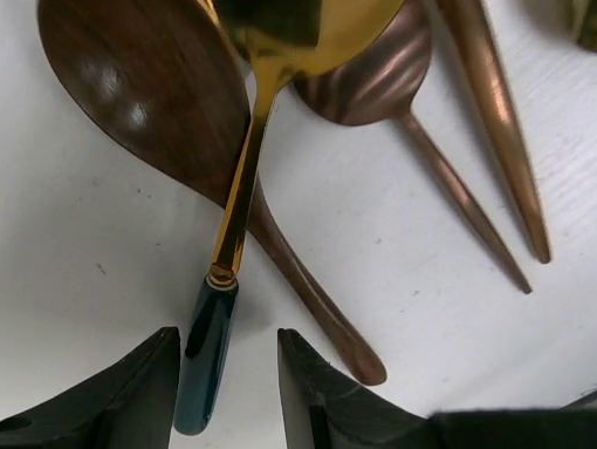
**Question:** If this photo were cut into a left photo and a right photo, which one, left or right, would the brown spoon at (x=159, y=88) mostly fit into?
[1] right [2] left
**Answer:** 2

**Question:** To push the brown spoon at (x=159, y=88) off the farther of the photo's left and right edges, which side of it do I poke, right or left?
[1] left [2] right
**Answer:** 1

